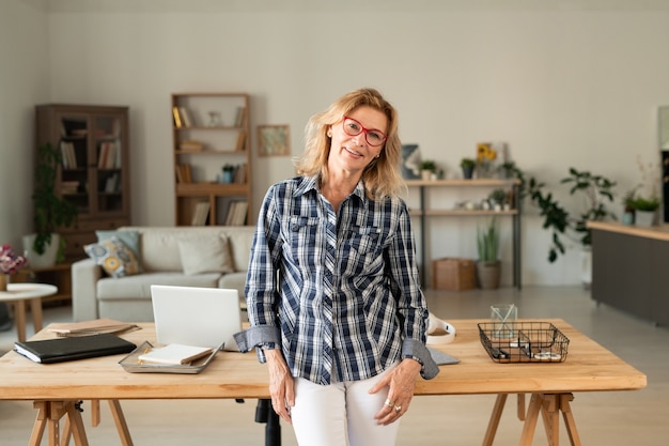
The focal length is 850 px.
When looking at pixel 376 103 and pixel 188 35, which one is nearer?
pixel 376 103

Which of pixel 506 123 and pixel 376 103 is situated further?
pixel 506 123

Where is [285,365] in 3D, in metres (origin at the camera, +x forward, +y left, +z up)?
(2.26, 0.13, -0.38)

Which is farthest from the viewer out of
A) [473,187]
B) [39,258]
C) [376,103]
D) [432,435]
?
[473,187]

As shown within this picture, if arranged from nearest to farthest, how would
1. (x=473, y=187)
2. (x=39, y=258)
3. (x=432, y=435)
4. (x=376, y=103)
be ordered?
(x=376, y=103)
(x=432, y=435)
(x=39, y=258)
(x=473, y=187)

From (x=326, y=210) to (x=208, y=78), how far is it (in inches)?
299

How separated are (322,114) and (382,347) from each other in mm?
658

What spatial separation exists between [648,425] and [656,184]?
5910mm

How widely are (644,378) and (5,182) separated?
7.23 meters

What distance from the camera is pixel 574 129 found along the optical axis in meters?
9.60

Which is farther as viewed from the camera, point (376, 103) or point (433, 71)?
point (433, 71)

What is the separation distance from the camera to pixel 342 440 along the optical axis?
7.23 feet

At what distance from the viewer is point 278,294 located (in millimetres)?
2363

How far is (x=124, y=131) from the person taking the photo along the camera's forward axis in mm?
9234

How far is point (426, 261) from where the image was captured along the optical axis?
9.80 m

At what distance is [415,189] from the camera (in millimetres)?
9898

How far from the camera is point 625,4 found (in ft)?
31.0

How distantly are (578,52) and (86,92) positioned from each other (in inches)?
220

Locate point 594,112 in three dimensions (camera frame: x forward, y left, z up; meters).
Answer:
(9.59, -2.95, 1.25)

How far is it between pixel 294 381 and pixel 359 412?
0.19 m

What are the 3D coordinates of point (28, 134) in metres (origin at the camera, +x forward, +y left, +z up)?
(8.82, 3.19, 0.92)

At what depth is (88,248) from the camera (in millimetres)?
7133

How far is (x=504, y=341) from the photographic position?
113 inches
